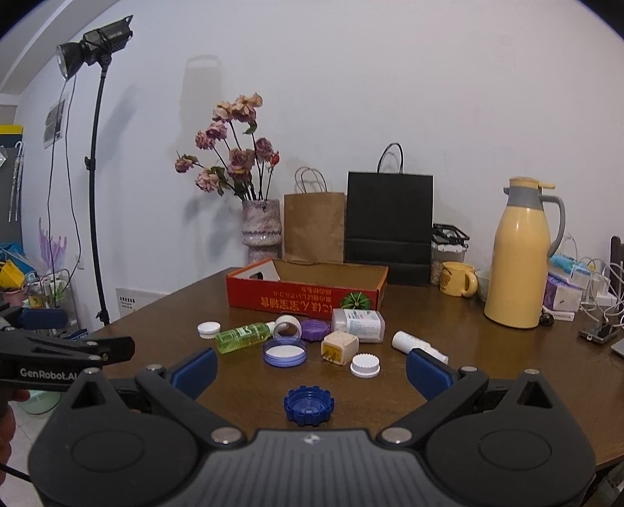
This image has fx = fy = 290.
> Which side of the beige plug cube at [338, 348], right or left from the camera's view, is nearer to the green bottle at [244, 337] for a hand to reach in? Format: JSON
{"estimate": "left"}
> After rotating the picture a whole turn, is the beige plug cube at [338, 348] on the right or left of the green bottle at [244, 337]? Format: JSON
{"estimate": "right"}
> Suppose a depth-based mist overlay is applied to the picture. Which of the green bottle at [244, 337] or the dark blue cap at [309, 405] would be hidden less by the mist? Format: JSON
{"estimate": "the dark blue cap"}
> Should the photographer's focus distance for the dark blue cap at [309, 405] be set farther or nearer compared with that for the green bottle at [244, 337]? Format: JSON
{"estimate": "nearer"}
